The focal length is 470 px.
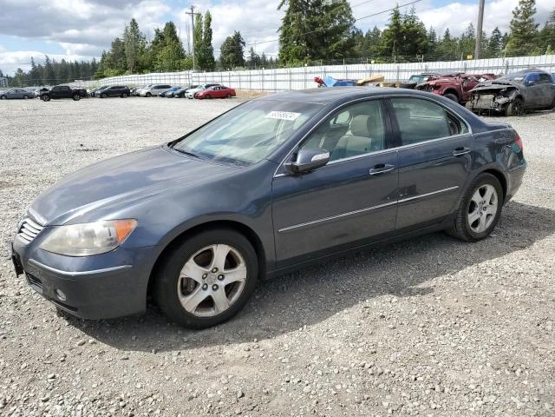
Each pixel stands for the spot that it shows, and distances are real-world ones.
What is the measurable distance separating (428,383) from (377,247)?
5.12ft

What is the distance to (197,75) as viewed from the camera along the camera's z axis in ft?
213

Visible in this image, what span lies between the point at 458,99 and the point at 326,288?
1875 cm

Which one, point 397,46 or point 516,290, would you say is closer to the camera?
point 516,290

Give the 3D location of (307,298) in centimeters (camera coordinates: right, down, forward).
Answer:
(24, 71, 372)

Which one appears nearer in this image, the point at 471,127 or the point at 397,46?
the point at 471,127

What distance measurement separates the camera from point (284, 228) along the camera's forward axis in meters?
3.44

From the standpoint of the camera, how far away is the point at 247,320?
134 inches

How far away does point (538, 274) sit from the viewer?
13.3ft

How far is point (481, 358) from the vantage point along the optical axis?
291cm

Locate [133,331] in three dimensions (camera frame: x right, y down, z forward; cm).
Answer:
(-100, 85, 327)

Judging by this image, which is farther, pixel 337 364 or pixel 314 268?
pixel 314 268

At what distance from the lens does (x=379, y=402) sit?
8.37 feet

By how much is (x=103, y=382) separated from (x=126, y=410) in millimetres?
309

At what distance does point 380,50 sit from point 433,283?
72.6m

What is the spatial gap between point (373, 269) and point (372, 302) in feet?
2.11

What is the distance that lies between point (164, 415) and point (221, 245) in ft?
3.66

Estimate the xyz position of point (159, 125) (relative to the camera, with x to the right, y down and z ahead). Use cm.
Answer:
(-453, -317, 1800)

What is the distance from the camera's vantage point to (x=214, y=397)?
261 cm

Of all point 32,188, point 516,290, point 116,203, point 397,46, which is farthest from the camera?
point 397,46

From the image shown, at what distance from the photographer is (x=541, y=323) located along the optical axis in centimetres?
330

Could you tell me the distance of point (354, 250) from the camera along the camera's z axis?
393cm

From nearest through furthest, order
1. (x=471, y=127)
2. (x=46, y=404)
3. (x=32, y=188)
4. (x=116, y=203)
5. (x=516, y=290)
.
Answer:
(x=46, y=404), (x=116, y=203), (x=516, y=290), (x=471, y=127), (x=32, y=188)
